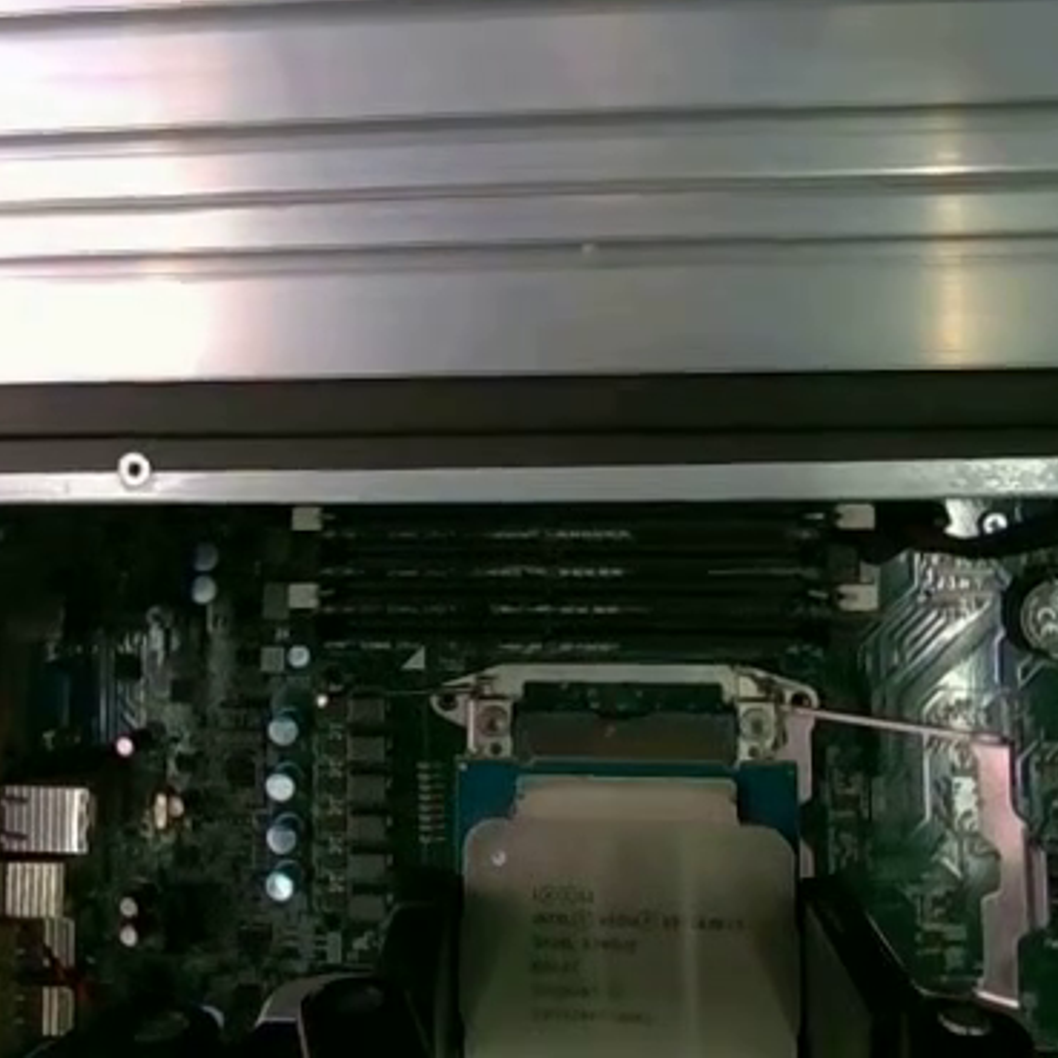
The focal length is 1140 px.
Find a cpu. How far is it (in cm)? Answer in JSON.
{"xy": [629, 918], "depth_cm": 14.4}
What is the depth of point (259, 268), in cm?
34.4
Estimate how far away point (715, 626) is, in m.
0.301
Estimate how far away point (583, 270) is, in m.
0.339
